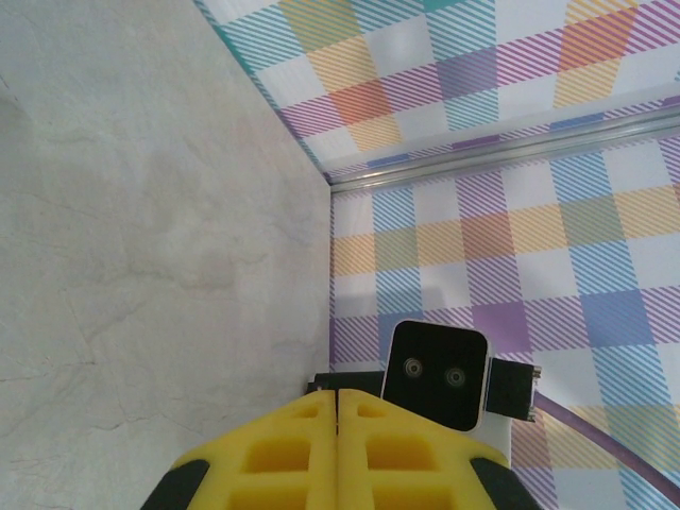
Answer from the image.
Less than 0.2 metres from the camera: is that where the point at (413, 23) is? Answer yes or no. No.
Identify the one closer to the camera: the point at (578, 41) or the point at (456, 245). The point at (578, 41).
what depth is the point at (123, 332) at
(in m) About 0.336 metres.
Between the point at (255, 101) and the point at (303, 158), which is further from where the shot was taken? The point at (303, 158).
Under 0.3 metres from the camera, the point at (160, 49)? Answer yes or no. No.
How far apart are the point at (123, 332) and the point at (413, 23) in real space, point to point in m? About 0.526 metres.
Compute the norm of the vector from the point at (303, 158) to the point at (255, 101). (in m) About 0.165 metres.
